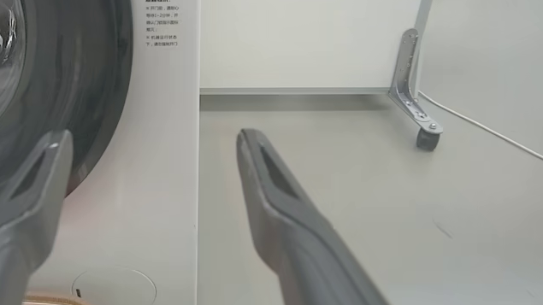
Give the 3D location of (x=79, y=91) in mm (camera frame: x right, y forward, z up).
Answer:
(-179, 369, 57)

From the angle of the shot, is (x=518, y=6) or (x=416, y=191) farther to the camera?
(x=518, y=6)

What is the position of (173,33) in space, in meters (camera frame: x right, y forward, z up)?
(-0.090, 0.382, 0.112)

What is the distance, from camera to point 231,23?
1086 mm

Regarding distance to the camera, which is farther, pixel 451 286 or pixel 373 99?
pixel 373 99

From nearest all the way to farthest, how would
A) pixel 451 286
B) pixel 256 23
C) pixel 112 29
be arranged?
pixel 112 29
pixel 451 286
pixel 256 23

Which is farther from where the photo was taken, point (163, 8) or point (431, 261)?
point (431, 261)

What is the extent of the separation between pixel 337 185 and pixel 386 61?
1.372ft

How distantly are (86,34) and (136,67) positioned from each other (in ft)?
0.193

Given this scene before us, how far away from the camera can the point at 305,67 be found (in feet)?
3.869

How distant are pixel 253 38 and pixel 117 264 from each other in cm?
75.9

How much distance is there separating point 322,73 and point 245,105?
0.246 metres

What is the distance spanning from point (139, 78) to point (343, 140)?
820mm

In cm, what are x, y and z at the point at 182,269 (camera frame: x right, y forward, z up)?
(-11.5, 54.7, -15.2)

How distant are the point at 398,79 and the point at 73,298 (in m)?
1.029

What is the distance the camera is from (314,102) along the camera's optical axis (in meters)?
1.338

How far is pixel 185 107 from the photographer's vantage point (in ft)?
1.399

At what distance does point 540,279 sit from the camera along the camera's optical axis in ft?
2.619

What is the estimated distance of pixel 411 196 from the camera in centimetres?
97.1

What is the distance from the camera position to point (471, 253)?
837mm

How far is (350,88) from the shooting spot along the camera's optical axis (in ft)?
4.051

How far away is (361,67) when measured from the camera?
1204mm

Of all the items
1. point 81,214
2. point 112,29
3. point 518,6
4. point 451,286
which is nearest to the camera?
point 112,29
